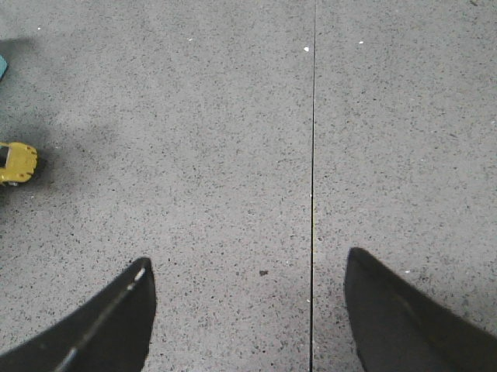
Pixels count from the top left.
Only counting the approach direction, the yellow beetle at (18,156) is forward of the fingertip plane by 11.3 inches.
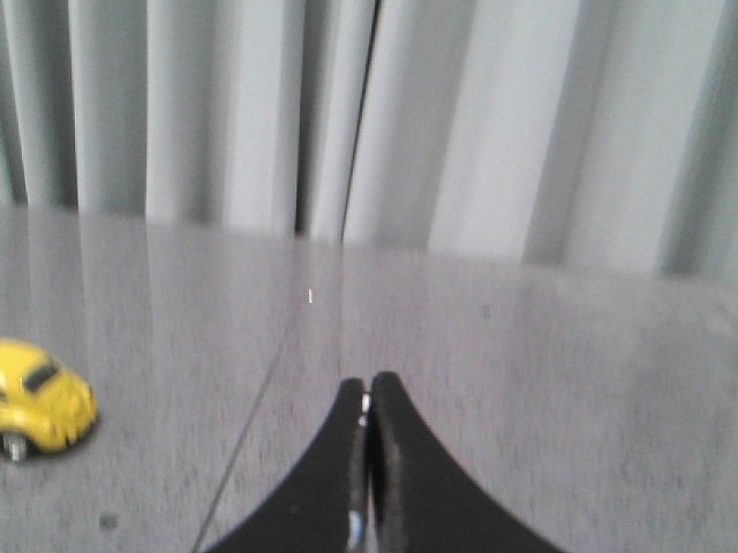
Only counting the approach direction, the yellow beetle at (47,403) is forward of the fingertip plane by 5.4 inches.
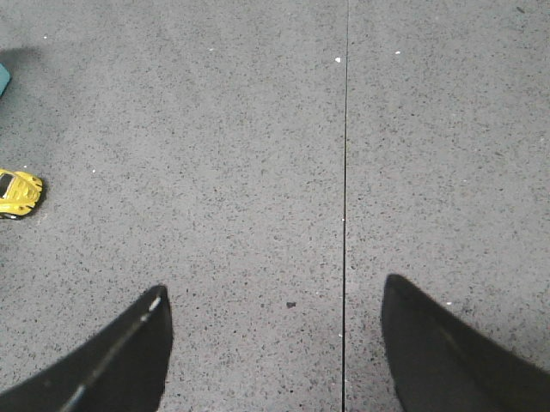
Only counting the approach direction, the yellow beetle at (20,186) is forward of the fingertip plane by 11.2 inches.
